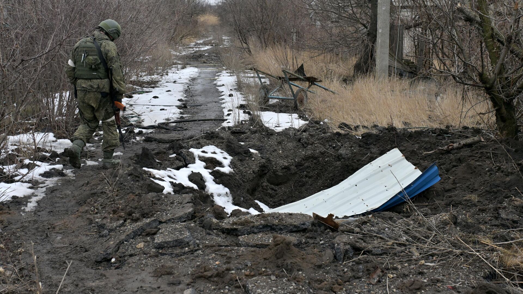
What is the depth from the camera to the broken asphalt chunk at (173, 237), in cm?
323.9
